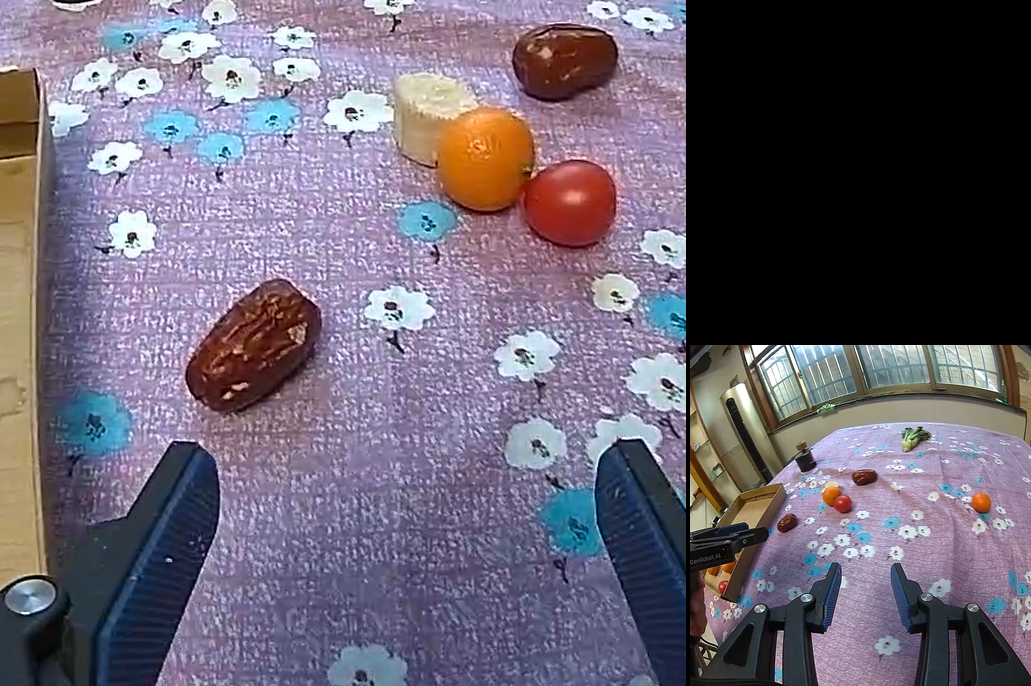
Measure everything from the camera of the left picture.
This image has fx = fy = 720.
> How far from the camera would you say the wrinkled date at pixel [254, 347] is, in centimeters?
Depth: 19.6 cm.
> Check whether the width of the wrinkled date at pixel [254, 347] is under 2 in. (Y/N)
Y
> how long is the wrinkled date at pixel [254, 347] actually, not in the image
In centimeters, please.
Looks like 4.3 cm.
